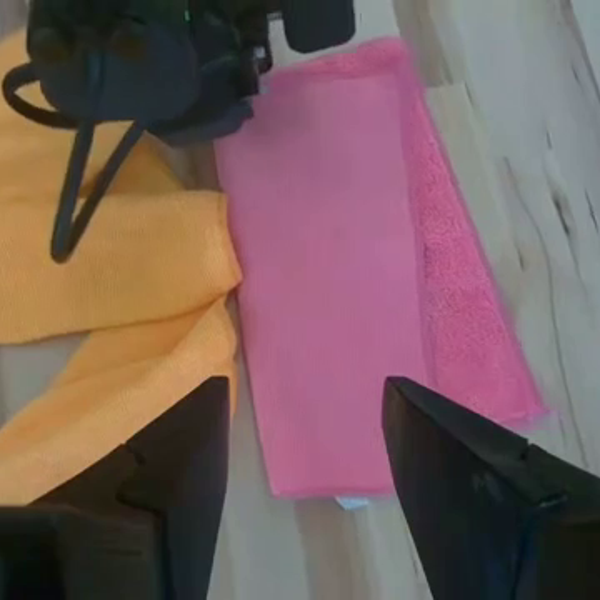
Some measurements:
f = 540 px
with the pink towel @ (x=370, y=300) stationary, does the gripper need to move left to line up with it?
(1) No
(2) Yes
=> 1
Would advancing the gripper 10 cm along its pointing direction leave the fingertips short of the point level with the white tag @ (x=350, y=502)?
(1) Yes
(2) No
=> 1
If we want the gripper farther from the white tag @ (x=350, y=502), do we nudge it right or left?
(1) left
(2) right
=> 1
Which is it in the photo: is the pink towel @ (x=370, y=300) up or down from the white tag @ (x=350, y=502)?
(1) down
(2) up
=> 2
